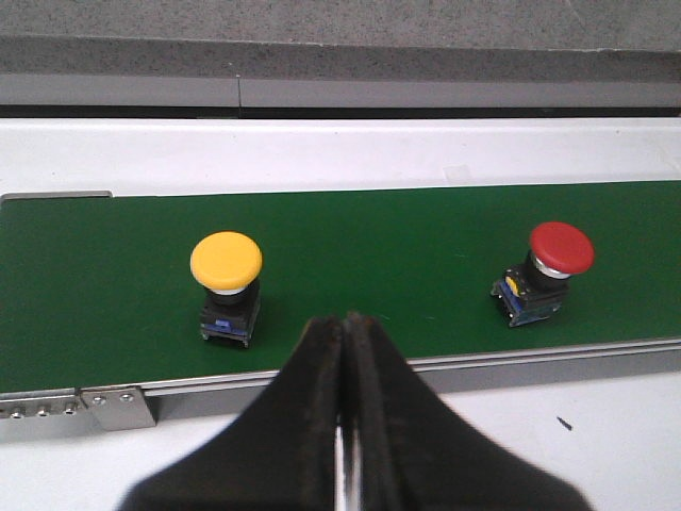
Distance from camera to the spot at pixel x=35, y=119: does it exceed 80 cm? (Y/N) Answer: N
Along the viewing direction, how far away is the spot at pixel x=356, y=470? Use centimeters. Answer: It's 8.6 cm away.
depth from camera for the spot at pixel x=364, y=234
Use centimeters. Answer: Roughly 39.7 cm from the viewpoint.
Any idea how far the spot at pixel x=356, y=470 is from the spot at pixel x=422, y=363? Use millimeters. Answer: Approximately 266 mm.
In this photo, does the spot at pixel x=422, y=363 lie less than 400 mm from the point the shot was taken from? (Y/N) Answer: Y
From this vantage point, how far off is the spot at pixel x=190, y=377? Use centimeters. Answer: 31.6 cm, roughly.
